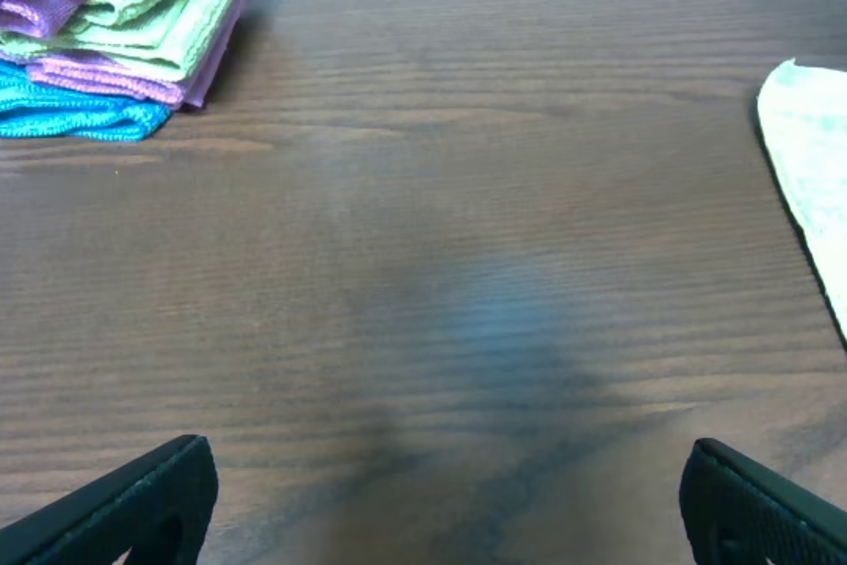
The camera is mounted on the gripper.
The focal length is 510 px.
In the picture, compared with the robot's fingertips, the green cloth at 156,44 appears higher.
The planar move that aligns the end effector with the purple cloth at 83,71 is 7.2 inches left and 2.2 inches up.
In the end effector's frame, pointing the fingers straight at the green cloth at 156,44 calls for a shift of 5.7 inches left and 2.7 inches up.
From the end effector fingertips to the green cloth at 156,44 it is 10.5 inches.
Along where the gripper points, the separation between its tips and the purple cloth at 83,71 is 8.2 inches.
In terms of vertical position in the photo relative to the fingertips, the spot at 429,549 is further down.
